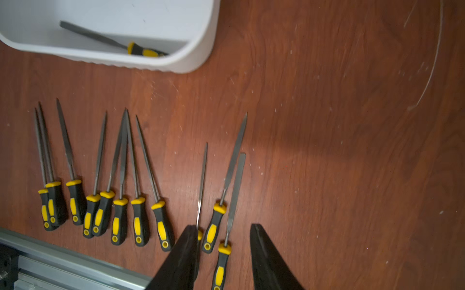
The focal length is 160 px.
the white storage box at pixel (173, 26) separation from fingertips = 0.225 m.
